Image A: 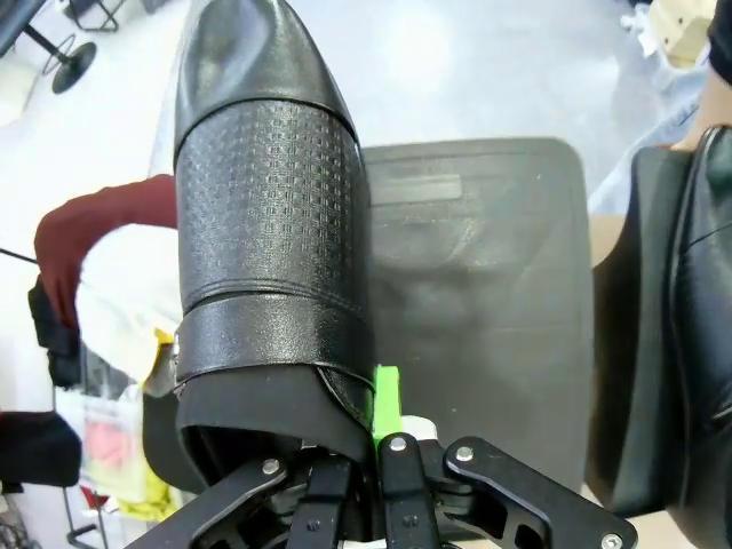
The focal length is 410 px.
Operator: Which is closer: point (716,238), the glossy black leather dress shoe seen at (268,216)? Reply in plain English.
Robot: The glossy black leather dress shoe seen at (268,216) is closer to the camera.
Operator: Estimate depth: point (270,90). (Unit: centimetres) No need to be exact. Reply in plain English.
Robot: Maybe 12 cm.
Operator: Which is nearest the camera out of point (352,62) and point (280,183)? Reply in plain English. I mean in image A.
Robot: Point (280,183) is closest.
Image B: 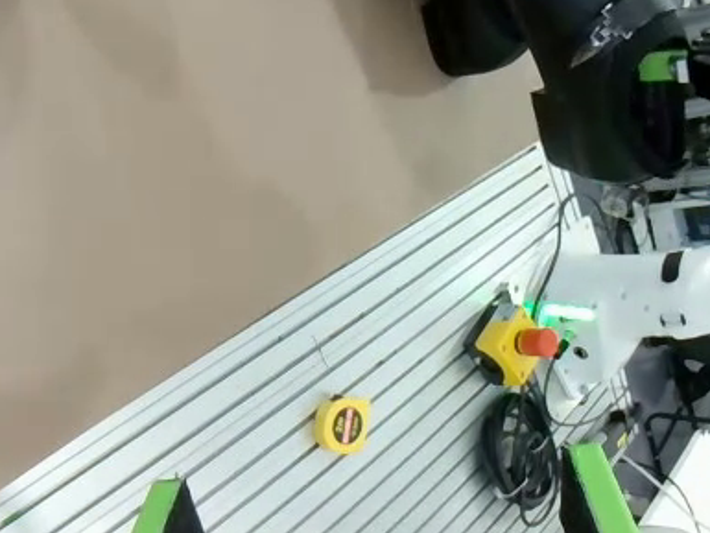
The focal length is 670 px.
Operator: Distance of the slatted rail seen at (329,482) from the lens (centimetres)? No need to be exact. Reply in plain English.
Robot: Maybe 70 cm.
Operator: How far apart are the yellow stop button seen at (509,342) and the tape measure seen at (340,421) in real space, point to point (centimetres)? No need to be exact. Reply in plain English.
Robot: Best guess: 25 cm.
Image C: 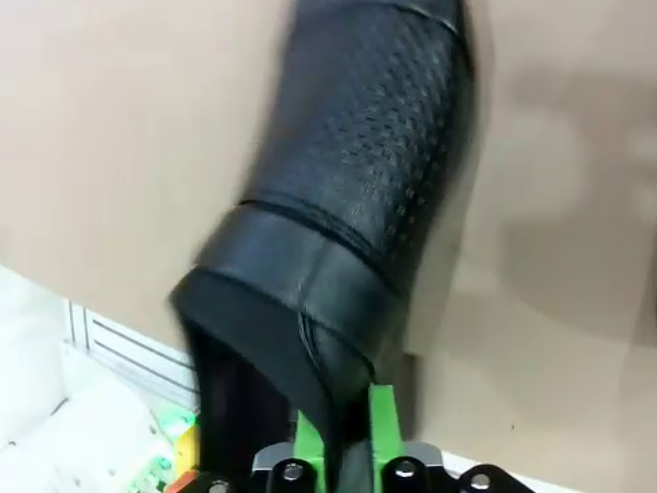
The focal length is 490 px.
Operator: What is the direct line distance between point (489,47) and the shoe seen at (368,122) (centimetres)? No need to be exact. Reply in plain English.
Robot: Straight line: 8 cm.
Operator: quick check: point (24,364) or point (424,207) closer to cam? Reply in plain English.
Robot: Closer: point (424,207)
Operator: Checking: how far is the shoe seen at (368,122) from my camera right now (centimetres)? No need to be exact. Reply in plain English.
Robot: Somewhere near 15 cm.
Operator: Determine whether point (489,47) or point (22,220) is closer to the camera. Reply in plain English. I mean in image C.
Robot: Point (489,47) is in front.
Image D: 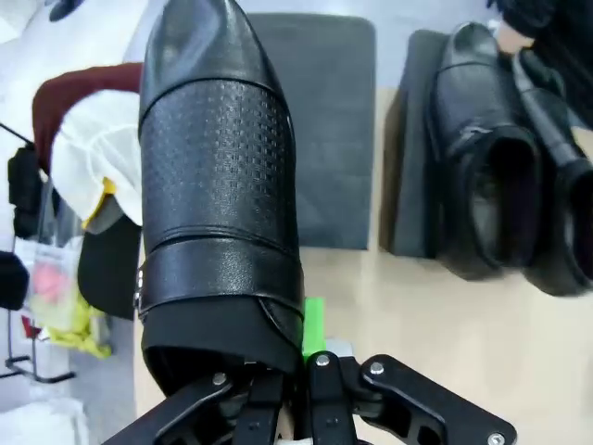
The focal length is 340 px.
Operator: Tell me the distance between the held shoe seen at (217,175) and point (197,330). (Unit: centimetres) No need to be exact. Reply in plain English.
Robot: It comes to 5 cm.
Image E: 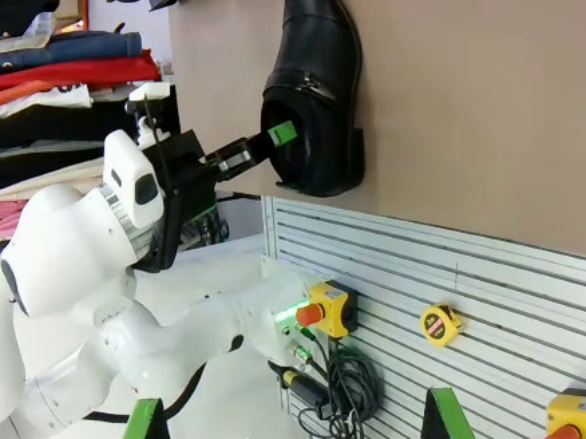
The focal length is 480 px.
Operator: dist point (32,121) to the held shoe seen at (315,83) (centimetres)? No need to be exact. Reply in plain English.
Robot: Estimated: 144 cm.
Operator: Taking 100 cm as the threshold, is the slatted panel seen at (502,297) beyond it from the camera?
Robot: no
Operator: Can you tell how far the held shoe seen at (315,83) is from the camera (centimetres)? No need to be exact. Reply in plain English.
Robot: It's 52 cm away.
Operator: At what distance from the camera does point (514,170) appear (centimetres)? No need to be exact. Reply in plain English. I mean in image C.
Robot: Close to 20 cm.
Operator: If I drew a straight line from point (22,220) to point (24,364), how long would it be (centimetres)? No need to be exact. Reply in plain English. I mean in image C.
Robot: About 147 cm apart.
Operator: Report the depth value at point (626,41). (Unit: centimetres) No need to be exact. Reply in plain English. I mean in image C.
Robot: Depth: 16 cm.
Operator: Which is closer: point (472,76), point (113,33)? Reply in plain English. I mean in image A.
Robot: Point (472,76) is closer to the camera.
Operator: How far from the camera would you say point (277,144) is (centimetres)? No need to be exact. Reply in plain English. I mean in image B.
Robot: The camera is 50 cm from point (277,144).
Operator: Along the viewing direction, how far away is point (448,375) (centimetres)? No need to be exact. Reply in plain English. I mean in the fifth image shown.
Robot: 70 cm from the camera.
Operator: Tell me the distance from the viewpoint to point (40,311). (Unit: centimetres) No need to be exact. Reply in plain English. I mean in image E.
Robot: It's 43 cm away.
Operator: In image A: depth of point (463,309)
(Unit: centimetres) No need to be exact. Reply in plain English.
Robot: Depth: 23 cm.
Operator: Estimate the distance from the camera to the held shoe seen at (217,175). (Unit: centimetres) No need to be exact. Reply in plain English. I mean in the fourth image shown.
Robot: Estimated at 11 cm.
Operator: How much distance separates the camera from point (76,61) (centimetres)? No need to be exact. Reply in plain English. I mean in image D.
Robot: Roughly 159 cm from the viewpoint.
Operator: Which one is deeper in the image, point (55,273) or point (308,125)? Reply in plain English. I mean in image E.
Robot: Point (308,125) is the more distant one.
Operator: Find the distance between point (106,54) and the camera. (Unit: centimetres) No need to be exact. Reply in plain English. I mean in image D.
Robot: I'd say 158 cm.
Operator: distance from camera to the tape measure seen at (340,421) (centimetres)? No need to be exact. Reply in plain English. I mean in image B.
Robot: It's 68 cm away.
